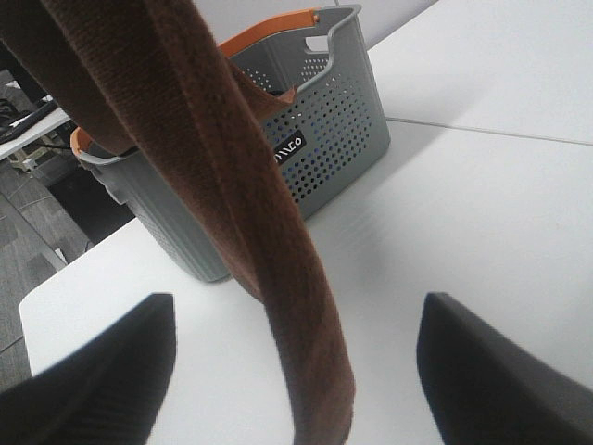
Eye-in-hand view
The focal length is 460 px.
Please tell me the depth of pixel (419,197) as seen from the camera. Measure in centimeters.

about 48.0 cm

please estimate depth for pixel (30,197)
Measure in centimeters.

about 360.3 cm

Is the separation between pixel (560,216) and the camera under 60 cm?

yep

